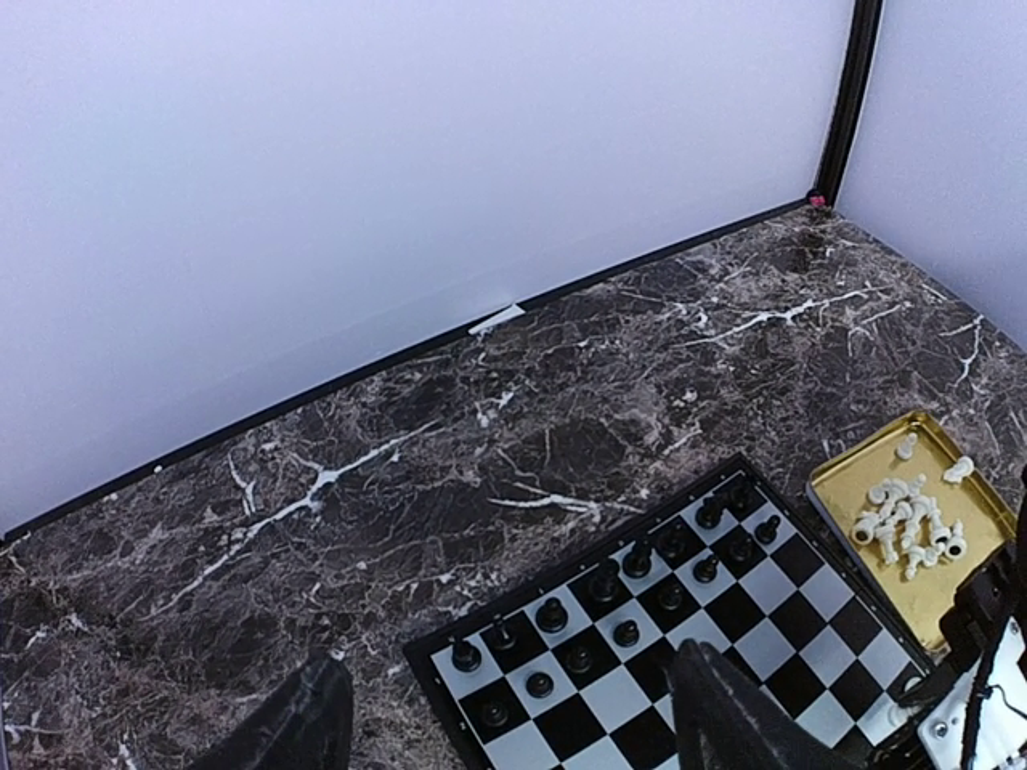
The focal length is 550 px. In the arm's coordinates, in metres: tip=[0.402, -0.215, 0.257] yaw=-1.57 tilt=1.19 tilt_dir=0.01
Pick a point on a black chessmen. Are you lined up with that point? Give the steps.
Black chessmen: pixel (551, 616)
Going straight down, the gripper lands: below the image
Gap right in the image ≈ 0.018 m
Gap up in the image ≈ 0.091 m
Image right, in the arm's axes = (cos(yaw), sin(yaw)) = (cos(-1.57), sin(-1.57)) = (0.001, -1.000)
Image up, in the arm's axes = (-sin(yaw), cos(yaw)) = (1.000, 0.001)
Move = gap right · image right + gap up · image up = 0.018 · (0.001, -1.000) + 0.091 · (1.000, 0.001) = (0.091, -0.018) m
Target = tip + move = (0.402, -0.215) + (0.091, -0.018) = (0.493, -0.233) m
Distance to move = √(0.091² + (-0.018)²) = 0.093 m
Lined up (within 0.02 m)? 0.093 ≥ 0.02, so no
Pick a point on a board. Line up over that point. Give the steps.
Board: pixel (787, 613)
Going straight down, the gripper lands: below the image
Gap right in the image ≈ 0.173 m
Gap up in the image ≈ 0.080 m
Image right, in the arm's axes = (cos(yaw), sin(yaw)) = (cos(-1.57), sin(-1.57)) = (0.001, -1.000)
Image up, in the arm's axes = (-sin(yaw), cos(yaw)) = (1.000, 0.001)
Move = gap right · image right + gap up · image up = 0.173 · (0.001, -1.000) + 0.080 · (1.000, 0.001) = (0.080, -0.173) m
Target = tip + move = (0.402, -0.215) + (0.080, -0.173) = (0.482, -0.388) m
Distance to move = √(0.080² + (-0.173)²) = 0.191 m
Lined up to begin with (within 0.02 m)? 0.191 ≥ 0.02, so no
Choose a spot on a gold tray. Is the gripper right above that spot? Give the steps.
Gold tray: pixel (840, 485)
Going straight down, the gripper lands: below the image
Gap right in the image ≈ 0.259 m
Gap up in the image ≈ 0.181 m
Image right, in the arm's axes = (cos(yaw), sin(yaw)) = (cos(-1.57), sin(-1.57)) = (0.001, -1.000)
Image up, in the arm's axes = (-sin(yaw), cos(yaw)) = (1.000, 0.001)
Move = gap right · image right + gap up · image up = 0.259 · (0.001, -1.000) + 0.181 · (1.000, 0.001) = (0.181, -0.259) m
Target = tip + move = (0.402, -0.215) + (0.181, -0.259) = (0.583, -0.474) m
Distance to move = √(0.181² + (-0.259)²) = 0.316 m
Lined up (within 0.02 m)? 0.316 ≥ 0.02, so no
